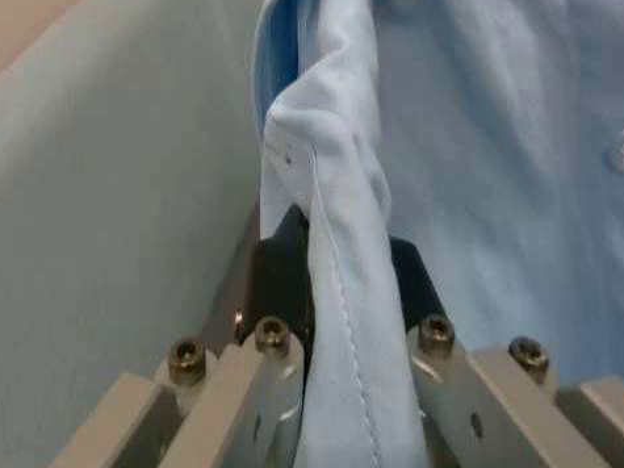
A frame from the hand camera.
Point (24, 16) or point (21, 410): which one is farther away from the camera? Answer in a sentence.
In this photo, of point (24, 16) and point (21, 410), the more distant one is point (24, 16).
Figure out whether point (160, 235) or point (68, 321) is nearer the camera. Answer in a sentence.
Between point (68, 321) and point (160, 235), the lens is nearest to point (68, 321).
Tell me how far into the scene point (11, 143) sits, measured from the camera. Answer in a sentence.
Seen from the camera, point (11, 143) lies at a depth of 43.4 centimeters.
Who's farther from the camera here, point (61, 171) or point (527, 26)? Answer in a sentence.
Of the two, point (61, 171) and point (527, 26), the farther is point (61, 171).
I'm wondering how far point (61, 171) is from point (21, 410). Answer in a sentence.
A string stretched from point (21, 410) to point (61, 171) would measure 20.2 centimeters.
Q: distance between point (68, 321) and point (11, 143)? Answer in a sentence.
The estimated distance from point (11, 143) to point (68, 321) is 16.2 centimeters.
